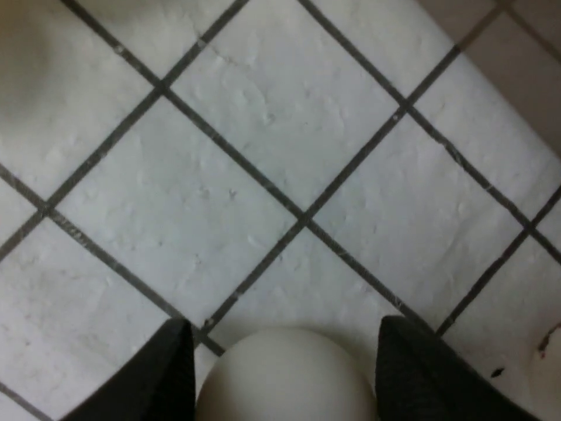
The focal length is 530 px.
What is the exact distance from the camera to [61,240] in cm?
12.4

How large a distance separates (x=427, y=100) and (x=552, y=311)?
0.221ft

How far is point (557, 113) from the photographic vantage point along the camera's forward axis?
141mm

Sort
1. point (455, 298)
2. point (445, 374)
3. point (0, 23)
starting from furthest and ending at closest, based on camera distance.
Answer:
point (455, 298)
point (0, 23)
point (445, 374)

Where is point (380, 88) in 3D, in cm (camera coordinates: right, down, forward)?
(2.5, -3.1, 13.7)

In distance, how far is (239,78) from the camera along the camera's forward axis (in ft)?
0.43

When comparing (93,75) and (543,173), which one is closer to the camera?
(93,75)

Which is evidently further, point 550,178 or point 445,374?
point 550,178

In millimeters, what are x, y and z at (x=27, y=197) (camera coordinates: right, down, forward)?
(-59, -3, 123)

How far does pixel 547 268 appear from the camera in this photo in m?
0.15

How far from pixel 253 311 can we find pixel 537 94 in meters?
0.09

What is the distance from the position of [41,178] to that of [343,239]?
7.5 cm

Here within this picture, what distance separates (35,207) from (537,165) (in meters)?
0.13

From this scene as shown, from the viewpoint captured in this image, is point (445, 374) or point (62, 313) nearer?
point (445, 374)

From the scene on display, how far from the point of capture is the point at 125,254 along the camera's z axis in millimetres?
127

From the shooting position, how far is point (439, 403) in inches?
3.23

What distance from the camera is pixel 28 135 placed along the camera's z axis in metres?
0.12

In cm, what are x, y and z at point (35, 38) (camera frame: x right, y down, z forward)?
(-5.6, -4.0, 12.2)

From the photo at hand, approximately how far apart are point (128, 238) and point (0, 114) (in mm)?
40

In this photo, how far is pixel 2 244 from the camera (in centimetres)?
12.2

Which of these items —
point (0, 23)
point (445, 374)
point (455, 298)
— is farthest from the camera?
point (455, 298)

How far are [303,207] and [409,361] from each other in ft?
0.17

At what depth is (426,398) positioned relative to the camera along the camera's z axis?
88 millimetres
